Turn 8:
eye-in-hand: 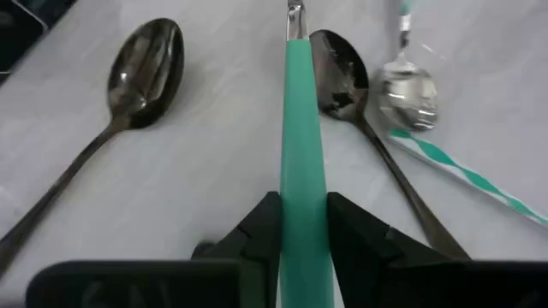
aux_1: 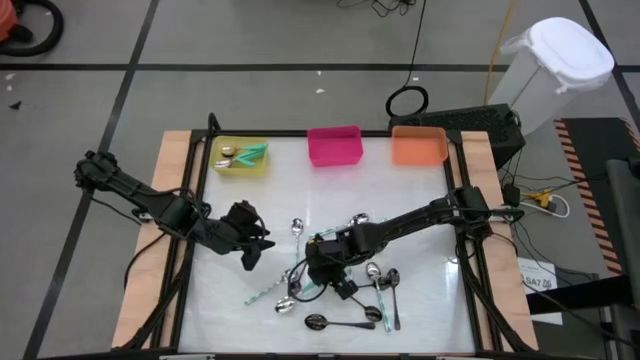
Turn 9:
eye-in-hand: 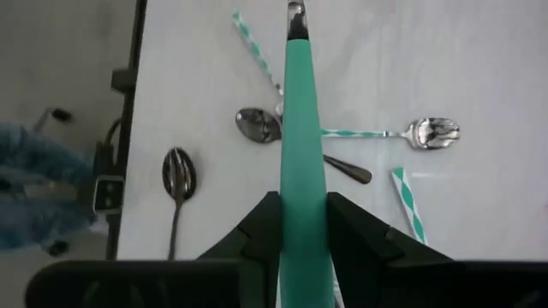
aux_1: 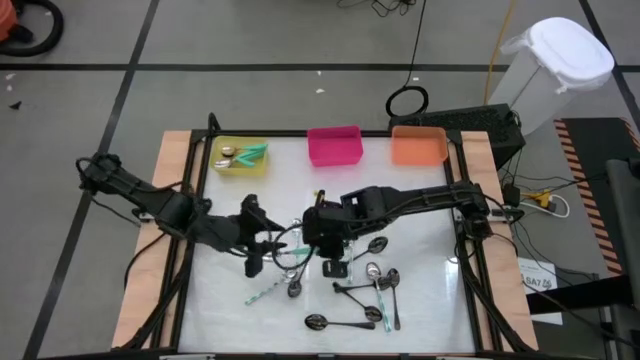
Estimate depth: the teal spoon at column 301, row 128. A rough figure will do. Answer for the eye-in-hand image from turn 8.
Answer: 4 in
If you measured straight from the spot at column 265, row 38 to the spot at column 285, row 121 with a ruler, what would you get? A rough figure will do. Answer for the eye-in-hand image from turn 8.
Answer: 4 in
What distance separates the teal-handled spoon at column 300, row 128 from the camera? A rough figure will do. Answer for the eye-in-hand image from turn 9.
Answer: 4 in
